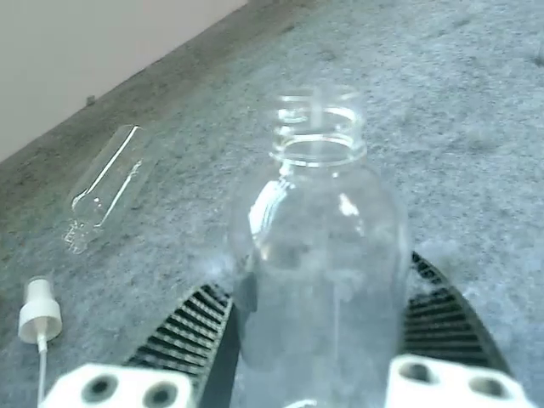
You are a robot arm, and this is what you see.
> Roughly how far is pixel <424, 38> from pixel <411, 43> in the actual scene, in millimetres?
14 millimetres
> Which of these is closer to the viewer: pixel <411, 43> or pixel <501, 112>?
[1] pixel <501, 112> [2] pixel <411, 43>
1
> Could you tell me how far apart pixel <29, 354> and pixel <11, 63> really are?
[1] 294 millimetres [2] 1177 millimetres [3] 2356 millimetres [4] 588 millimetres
1
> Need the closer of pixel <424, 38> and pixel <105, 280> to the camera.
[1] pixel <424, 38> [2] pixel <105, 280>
2
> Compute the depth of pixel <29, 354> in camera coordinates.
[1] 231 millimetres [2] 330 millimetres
1
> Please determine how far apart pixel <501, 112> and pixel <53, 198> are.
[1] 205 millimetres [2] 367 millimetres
2
